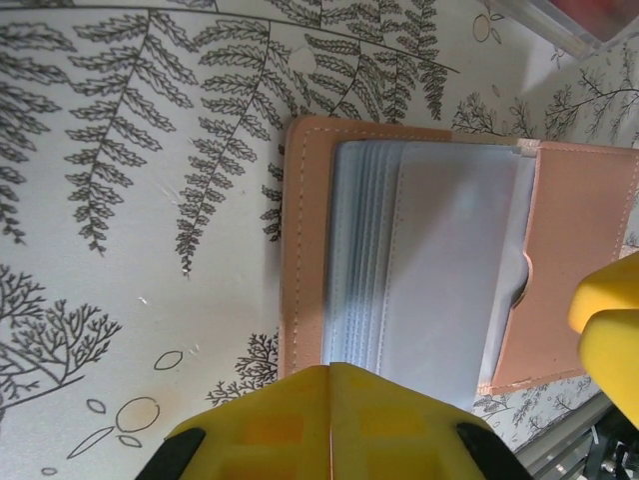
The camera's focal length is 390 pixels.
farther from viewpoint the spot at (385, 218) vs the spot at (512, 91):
spot at (512, 91)
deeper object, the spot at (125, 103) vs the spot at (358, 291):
spot at (358, 291)
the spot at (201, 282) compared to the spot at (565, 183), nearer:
spot at (201, 282)
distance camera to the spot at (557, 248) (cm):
15
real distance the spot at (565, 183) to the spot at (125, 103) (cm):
15
